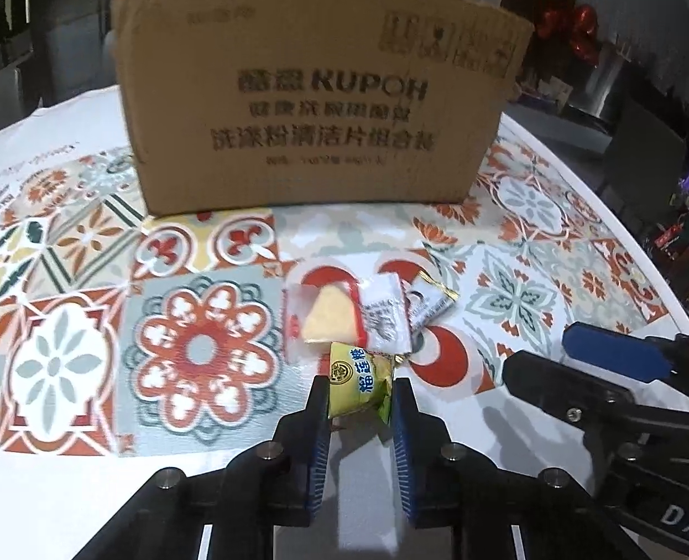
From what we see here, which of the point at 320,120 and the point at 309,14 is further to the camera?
the point at 320,120

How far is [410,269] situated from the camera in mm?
199

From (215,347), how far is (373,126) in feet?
0.483

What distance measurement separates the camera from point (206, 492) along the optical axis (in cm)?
6.6

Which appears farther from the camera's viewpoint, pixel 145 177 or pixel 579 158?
pixel 579 158

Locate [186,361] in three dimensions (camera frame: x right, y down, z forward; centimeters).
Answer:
(-7.5, 3.7, 14.4)

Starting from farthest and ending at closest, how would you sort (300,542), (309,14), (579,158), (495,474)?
(579,158) → (309,14) → (300,542) → (495,474)

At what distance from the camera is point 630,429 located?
0.202 ft

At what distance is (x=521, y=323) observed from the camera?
0.599 ft

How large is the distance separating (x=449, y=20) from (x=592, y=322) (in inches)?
8.35

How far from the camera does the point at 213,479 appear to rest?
0.070 meters

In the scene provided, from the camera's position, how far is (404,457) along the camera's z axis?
7.9cm

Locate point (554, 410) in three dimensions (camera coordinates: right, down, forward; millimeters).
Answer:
(71, 43, 93)

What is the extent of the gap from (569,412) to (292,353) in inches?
4.62

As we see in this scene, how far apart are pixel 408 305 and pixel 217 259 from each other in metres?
0.110

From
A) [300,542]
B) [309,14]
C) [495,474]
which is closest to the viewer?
[495,474]

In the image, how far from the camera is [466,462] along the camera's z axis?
70 mm

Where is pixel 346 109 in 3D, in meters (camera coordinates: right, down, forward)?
(0.000, -0.095, 0.172)

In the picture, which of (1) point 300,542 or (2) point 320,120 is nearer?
(1) point 300,542

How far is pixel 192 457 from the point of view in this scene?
0.116 meters

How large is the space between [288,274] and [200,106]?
4.14 inches

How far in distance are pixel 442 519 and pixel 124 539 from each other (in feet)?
0.231

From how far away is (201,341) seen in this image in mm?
152
